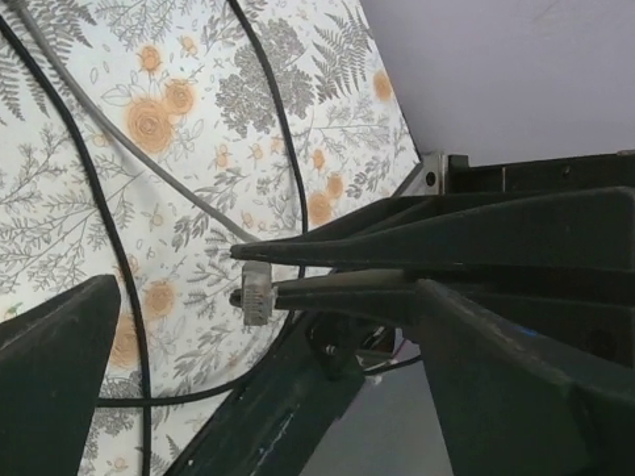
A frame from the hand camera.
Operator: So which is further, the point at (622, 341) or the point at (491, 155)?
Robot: the point at (491, 155)
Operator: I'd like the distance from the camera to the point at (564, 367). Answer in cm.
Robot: 8.7 cm
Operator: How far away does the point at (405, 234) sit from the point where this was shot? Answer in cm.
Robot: 16.6 cm
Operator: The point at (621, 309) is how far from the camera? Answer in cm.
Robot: 14.0 cm
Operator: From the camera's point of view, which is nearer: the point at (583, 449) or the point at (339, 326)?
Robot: the point at (583, 449)
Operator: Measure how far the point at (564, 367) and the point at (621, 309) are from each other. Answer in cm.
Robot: 6.6 cm
